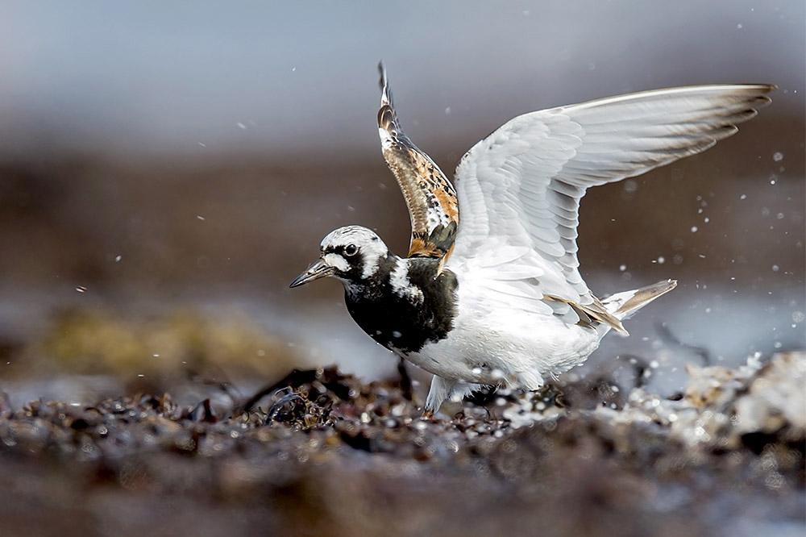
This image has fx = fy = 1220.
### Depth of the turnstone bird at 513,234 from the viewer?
63.5cm

